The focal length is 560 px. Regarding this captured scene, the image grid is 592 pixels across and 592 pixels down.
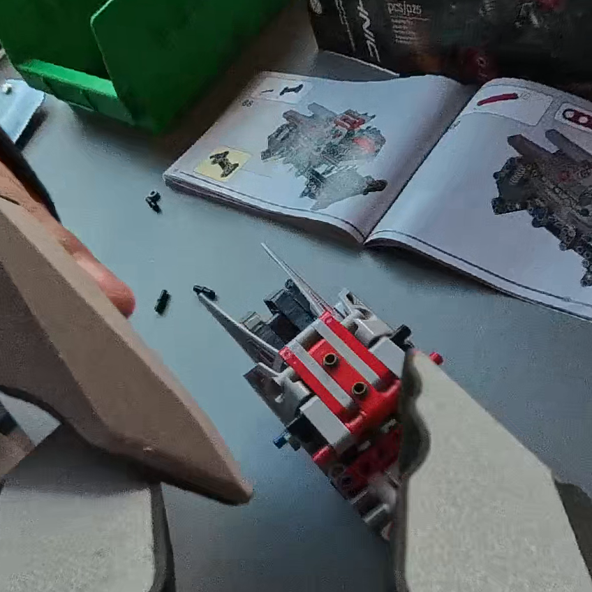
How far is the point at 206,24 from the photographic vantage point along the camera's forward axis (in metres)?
0.512

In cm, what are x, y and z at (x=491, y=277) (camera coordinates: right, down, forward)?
(10.1, -0.5, 30.4)

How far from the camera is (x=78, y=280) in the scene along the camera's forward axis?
9.5 cm

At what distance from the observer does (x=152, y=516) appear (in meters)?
0.079

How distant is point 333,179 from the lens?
15.05 inches

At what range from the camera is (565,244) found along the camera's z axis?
30.4cm

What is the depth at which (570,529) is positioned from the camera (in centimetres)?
7.9

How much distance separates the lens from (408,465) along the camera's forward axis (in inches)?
4.03

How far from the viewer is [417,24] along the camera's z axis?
0.401 m

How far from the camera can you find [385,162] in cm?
37.3
